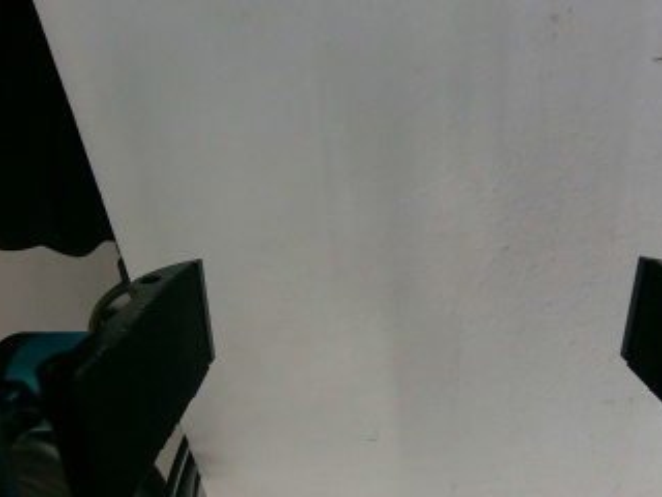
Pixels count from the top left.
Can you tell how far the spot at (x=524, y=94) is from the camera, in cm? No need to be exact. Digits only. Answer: 17
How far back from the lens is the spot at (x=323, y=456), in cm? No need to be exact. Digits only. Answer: 26
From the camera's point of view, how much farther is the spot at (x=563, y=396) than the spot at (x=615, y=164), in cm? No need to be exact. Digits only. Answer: 5
